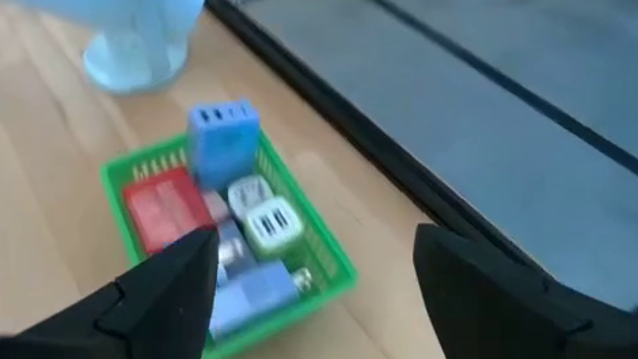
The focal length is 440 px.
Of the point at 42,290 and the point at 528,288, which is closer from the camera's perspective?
the point at 528,288

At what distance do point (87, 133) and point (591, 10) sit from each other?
7.596 ft

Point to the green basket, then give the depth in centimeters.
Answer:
[231, 242], 26.2 centimeters

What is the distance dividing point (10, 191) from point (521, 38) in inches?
78.54

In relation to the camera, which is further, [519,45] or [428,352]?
[519,45]

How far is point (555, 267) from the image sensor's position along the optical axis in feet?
4.181

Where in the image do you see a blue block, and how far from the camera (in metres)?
[221, 136], 0.286 metres

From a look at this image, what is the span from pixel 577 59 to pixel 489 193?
33.61 inches

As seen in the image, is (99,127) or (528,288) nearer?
(528,288)

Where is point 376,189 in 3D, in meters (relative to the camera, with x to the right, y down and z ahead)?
(0.045, 0.008, 0.361)

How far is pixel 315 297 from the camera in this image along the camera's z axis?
24.9 cm

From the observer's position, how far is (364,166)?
1.227 ft

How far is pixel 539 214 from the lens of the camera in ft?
4.513

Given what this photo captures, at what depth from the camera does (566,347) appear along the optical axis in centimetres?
6.2

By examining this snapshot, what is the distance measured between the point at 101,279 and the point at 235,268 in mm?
114

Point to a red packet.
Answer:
(163, 214)

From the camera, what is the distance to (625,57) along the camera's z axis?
1866 mm

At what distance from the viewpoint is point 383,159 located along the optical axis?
36.6cm

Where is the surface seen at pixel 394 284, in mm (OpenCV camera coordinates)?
(51, 73, 314)

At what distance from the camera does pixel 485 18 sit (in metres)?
1.969
